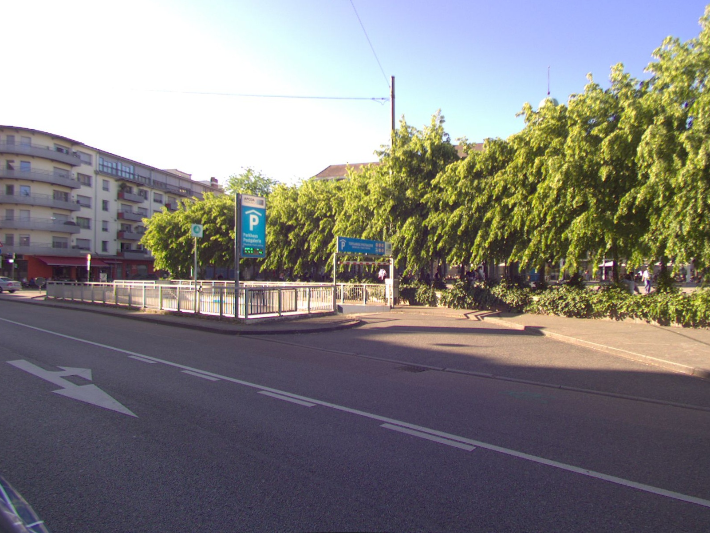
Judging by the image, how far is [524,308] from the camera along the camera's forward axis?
53.0 ft

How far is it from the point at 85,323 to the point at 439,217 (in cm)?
1328

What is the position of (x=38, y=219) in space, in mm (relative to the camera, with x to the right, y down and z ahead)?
(-37921, -5529, 52626)

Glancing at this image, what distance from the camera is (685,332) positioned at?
36.3ft

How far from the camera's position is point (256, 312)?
535 inches

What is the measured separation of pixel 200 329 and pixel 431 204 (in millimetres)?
10332

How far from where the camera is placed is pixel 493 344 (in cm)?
1021

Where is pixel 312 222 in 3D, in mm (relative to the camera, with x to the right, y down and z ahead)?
(-2569, -2577, 26876)

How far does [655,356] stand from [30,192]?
63.0 meters

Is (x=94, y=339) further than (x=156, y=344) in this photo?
Yes

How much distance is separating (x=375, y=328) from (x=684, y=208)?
27.6 ft

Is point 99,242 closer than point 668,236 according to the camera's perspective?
No

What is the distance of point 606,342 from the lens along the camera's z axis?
962 centimetres

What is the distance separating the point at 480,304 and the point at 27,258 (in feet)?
183

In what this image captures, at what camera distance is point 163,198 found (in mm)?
73508

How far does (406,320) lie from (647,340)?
23.6 feet

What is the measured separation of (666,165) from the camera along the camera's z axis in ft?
35.7

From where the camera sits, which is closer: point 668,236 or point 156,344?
point 156,344

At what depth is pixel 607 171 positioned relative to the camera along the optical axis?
1245 centimetres

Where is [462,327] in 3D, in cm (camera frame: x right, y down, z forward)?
(321, 176, 1329)

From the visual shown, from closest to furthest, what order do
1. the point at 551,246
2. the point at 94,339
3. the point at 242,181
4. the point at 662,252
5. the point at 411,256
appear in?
the point at 94,339 < the point at 662,252 < the point at 551,246 < the point at 411,256 < the point at 242,181

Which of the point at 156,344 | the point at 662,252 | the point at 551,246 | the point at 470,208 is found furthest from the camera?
the point at 470,208

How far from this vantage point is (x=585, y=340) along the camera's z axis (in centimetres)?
1001
